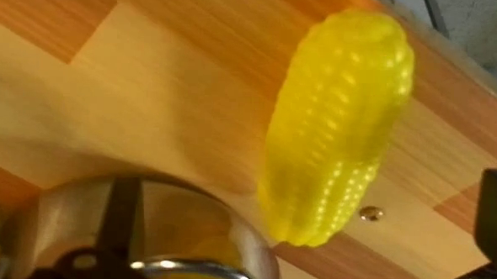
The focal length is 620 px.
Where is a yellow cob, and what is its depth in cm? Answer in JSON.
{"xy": [348, 85], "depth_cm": 14.8}
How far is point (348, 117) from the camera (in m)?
0.152
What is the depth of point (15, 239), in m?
0.228
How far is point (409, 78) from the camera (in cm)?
15.3
